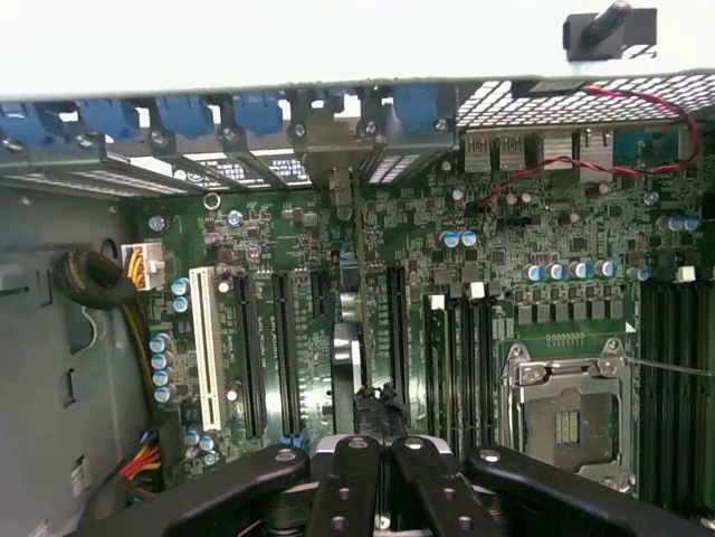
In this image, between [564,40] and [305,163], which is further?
[305,163]

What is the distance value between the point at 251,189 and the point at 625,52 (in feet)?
0.590

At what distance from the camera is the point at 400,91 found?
0.114 m

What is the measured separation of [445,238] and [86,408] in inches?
7.43

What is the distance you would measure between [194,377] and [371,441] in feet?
0.528

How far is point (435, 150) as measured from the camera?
13.3 centimetres

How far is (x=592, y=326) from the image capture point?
0.248 meters

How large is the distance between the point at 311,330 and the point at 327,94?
0.477 ft

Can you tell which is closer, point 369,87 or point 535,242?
point 369,87

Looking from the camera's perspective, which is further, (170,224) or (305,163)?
(170,224)

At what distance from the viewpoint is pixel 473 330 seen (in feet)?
0.799

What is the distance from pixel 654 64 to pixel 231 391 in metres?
0.221

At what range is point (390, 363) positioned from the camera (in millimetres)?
244

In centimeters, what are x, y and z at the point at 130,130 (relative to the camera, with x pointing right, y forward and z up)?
(-6.1, 11.8, 3.9)

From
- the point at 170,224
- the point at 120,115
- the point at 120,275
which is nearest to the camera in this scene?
the point at 120,115

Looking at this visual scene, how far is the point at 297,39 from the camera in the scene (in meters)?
0.085

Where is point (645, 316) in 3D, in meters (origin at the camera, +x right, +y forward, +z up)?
(0.164, 0.248, -0.024)

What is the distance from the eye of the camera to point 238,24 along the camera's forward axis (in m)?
0.084

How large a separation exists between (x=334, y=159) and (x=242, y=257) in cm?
11.0

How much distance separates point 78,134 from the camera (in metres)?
0.123

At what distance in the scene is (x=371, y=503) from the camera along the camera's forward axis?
0.262 feet

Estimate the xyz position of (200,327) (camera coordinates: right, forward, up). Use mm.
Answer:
(-81, 227, -28)

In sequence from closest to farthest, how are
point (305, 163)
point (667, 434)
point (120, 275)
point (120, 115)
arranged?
point (120, 115) → point (305, 163) → point (120, 275) → point (667, 434)
